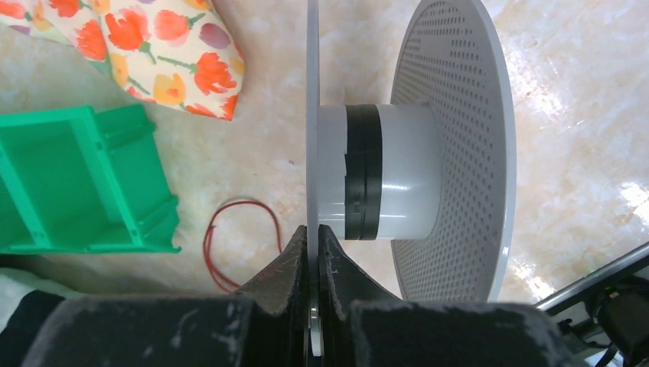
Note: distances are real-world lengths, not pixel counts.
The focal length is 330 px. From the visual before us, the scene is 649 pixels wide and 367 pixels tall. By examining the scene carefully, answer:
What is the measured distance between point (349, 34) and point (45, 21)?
0.938 ft

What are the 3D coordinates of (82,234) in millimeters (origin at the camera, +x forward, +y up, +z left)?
(382, -57, 283)

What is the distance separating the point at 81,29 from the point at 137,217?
18.2cm

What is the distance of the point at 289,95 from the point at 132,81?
5.39 inches

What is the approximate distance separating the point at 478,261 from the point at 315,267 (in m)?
0.064

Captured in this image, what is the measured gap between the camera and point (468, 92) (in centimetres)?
13.3

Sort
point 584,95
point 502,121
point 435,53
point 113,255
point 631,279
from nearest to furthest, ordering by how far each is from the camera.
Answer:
point 502,121 < point 435,53 < point 584,95 < point 631,279 < point 113,255

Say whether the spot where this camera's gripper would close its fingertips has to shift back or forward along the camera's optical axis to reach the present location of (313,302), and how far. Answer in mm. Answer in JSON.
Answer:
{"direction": "back", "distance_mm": 30}

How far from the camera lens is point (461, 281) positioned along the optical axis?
0.459ft

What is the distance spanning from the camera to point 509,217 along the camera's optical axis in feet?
0.359

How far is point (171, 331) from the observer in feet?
0.102

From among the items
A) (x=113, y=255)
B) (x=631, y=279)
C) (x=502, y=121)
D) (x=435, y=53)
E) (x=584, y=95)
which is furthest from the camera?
(x=113, y=255)

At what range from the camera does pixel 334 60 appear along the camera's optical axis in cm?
30.4

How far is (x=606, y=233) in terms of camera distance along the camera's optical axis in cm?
31.9

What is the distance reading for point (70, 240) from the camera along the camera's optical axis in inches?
14.49

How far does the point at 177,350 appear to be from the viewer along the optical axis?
30 mm

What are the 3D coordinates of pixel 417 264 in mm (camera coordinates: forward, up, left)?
(195, -47, -55)

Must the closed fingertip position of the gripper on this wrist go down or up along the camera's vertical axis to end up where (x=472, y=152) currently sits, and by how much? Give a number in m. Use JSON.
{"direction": "up", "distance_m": 0.034}

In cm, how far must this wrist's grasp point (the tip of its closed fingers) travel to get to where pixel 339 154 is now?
4.0

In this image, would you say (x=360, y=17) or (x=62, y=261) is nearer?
(x=360, y=17)

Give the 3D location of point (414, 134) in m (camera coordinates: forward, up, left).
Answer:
(0.165, 0.026, -0.045)

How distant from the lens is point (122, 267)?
456 mm

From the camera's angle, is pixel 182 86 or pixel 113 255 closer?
pixel 182 86

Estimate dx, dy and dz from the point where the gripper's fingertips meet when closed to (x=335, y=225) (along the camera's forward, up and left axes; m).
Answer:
(0.029, -0.001, -0.010)

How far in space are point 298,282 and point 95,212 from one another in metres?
0.419

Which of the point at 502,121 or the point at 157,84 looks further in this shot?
the point at 157,84

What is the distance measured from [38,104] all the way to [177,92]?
0.228 m
